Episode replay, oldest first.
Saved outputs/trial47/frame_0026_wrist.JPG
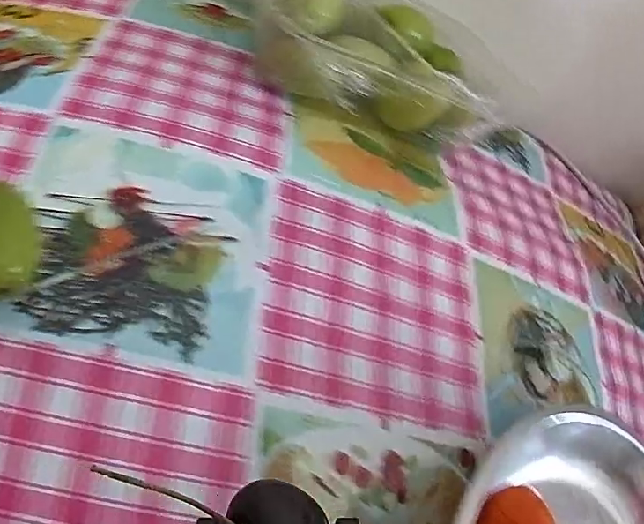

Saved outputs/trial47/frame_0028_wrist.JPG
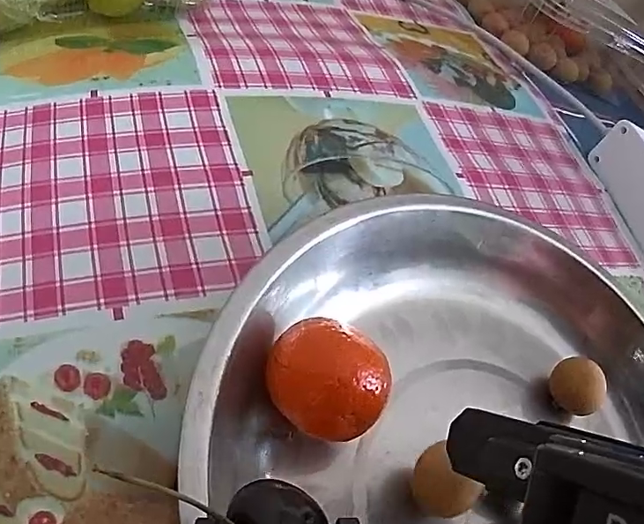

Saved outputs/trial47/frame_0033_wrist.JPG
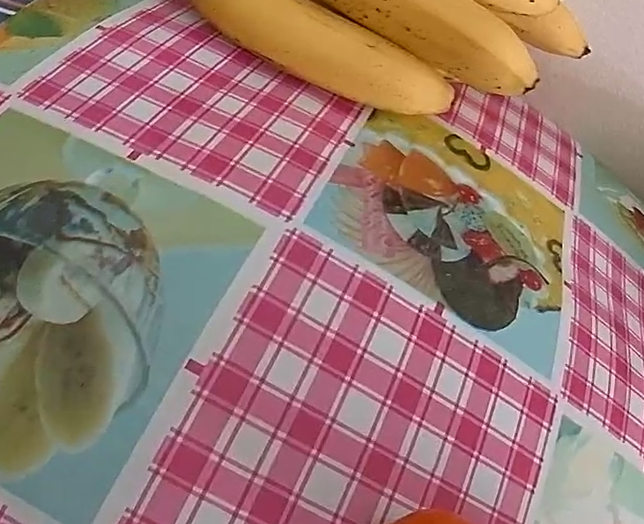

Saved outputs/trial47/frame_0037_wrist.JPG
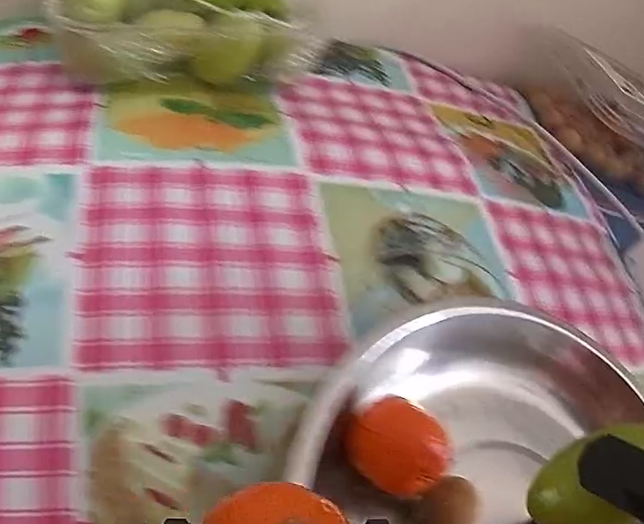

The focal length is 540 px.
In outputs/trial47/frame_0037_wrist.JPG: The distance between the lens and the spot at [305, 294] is 263 mm.
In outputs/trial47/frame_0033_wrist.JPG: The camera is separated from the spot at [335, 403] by 165 mm.
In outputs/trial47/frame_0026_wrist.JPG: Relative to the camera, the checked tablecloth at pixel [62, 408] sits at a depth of 178 mm.
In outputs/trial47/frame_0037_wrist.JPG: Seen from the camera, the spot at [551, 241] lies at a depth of 367 mm.
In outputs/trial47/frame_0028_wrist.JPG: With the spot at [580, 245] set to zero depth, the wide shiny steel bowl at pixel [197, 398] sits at -157 mm.
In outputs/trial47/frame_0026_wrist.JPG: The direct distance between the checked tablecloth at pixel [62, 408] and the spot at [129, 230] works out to 90 mm.
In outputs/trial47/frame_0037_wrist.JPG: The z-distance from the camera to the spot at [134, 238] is 253 mm.
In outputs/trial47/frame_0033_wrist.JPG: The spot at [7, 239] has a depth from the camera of 156 mm.
